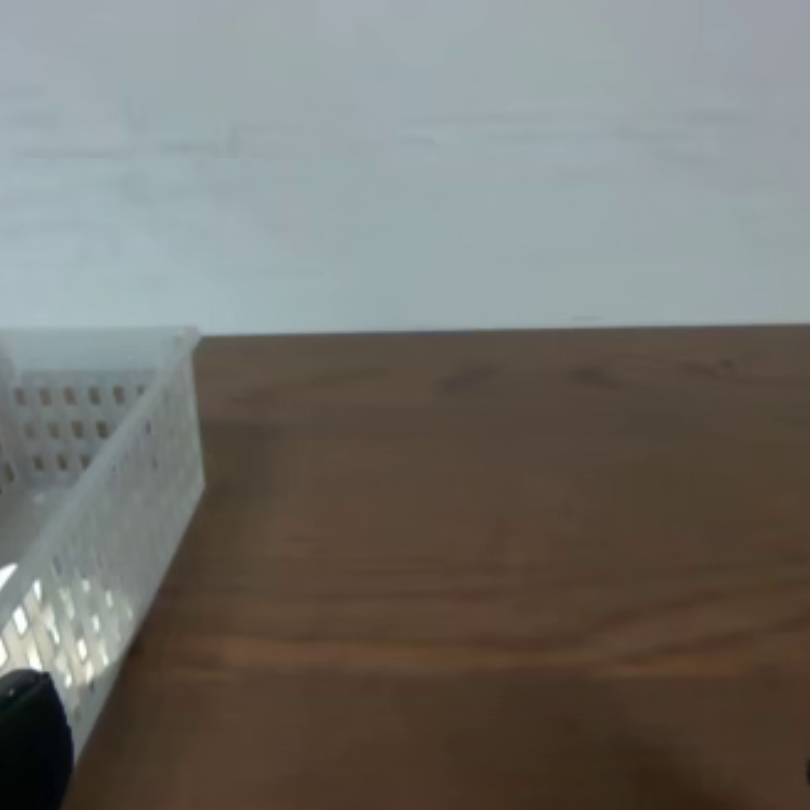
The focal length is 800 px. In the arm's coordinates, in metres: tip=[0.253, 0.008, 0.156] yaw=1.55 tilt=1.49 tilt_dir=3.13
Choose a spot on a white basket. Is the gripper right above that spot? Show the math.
White basket: pixel (20, 465)
Spot straight below the gripper: below the image
Offset right in the image: about -0.227 m
Offset up in the image: about 0.300 m
Image right, in the arm's axes = (cos(yaw), sin(yaw)) = (cos(1.55), sin(1.55)) = (0.021, 1.000)
Image up, in the arm's axes = (-sin(yaw), cos(yaw)) = (-1.000, 0.021)
Move = offset right * image right + offset up * image up = -0.227 * (0.021, 1.000) + 0.300 * (-1.000, 0.021) = (-0.305, -0.221) m
Goal = tip + move = (0.253, 0.008) + (-0.305, -0.221) = (-0.052, -0.213) m
Distance to move = sqrt((-0.305)^2 + (-0.221)^2) = 0.377 m
Lined up (within 0.02 m)? 0.377 >= 0.02, so no
